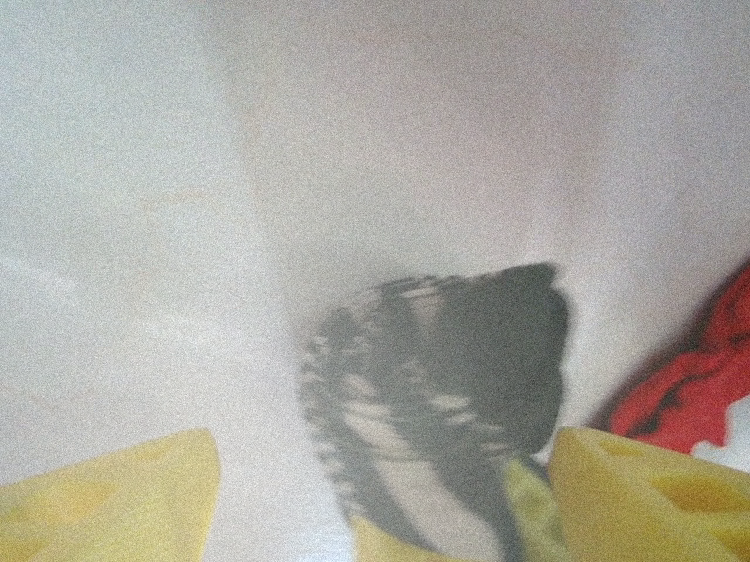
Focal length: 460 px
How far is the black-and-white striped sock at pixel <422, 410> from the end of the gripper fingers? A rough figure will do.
1 centimeter

